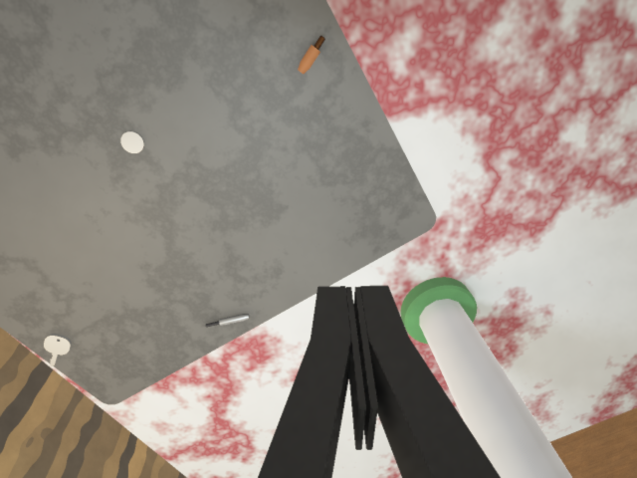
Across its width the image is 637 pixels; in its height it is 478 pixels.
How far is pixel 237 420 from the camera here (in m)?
0.56

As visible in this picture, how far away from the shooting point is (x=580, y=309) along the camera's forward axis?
52.5 cm

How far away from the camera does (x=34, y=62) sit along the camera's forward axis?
1.116ft

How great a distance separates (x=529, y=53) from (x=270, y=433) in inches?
22.45

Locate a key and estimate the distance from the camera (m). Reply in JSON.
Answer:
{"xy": [57, 346], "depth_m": 0.474}

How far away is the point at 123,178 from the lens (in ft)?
1.29

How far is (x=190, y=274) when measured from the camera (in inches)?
17.67

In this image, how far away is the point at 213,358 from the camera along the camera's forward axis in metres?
0.51

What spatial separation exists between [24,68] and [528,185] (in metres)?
0.50

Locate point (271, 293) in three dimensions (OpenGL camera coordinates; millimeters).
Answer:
(-56, -64, -470)

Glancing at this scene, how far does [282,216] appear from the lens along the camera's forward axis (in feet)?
1.40

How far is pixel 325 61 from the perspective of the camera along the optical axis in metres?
0.36

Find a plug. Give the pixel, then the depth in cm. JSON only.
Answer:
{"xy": [311, 56], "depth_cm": 34.8}

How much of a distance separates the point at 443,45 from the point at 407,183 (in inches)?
5.23

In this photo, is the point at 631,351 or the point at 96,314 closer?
the point at 96,314

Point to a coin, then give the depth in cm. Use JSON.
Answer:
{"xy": [132, 141], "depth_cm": 37.5}

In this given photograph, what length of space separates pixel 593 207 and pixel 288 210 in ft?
1.14

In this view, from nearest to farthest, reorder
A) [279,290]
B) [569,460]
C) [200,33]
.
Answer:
[200,33] < [279,290] < [569,460]

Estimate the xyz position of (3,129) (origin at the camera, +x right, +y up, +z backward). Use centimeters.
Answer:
(-28.6, 9.9, -36.3)

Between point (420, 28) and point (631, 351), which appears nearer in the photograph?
point (420, 28)
